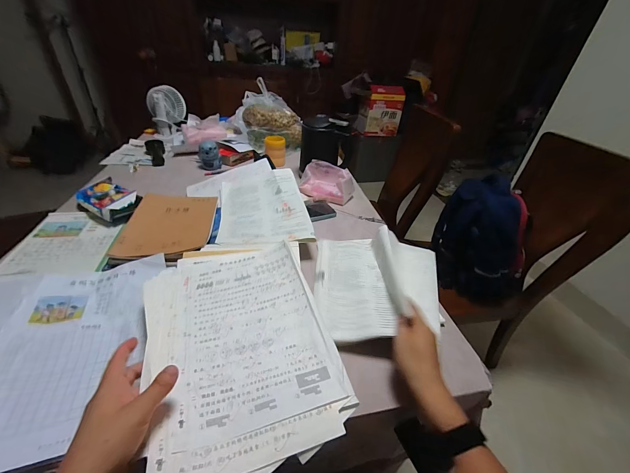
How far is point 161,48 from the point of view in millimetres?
2044

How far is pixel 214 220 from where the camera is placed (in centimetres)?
64.2

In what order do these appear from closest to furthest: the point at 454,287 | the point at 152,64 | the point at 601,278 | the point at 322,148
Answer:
the point at 322,148 → the point at 454,287 → the point at 601,278 → the point at 152,64

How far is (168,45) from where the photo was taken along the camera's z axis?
2.065 meters

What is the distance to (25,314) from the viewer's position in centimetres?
40.1

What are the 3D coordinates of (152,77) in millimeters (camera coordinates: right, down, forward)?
(-1272, -1238, 2115)

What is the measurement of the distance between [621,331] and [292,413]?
6.041 feet

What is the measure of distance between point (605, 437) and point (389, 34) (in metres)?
2.837

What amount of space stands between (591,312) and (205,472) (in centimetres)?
193.1

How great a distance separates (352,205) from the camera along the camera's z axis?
82.0 cm

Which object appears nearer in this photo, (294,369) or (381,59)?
(294,369)

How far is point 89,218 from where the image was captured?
0.659 metres

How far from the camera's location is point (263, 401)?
316 millimetres

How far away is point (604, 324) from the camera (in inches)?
53.82

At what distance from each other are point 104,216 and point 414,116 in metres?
1.205

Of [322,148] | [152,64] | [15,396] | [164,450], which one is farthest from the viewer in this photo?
[152,64]

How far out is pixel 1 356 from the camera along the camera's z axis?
35.6 cm

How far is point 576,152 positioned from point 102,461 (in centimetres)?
123.1

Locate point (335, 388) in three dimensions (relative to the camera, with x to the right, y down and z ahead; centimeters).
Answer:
(2.5, 18.8, 33.4)

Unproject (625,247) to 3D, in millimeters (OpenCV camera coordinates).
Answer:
(1502, 53, 1305)

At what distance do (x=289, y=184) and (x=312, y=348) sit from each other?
470mm

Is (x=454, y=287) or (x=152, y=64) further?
(x=152, y=64)

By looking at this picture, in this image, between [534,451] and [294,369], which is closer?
[294,369]
